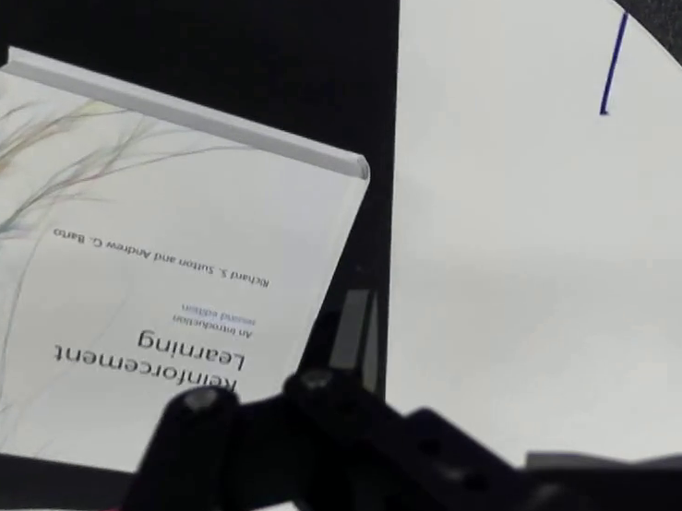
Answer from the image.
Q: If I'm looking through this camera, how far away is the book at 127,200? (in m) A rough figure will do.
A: The book at 127,200 sits about 0.33 meters away.
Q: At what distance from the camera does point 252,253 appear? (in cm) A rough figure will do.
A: Its depth is about 35 centimeters.
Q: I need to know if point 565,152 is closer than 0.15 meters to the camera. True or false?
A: False
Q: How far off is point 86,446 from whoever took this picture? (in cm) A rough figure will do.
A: Depth: 41 centimeters.
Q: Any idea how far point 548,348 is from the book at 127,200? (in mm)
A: About 292 millimeters.
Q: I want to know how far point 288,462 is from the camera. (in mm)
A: Estimated at 115 millimeters.
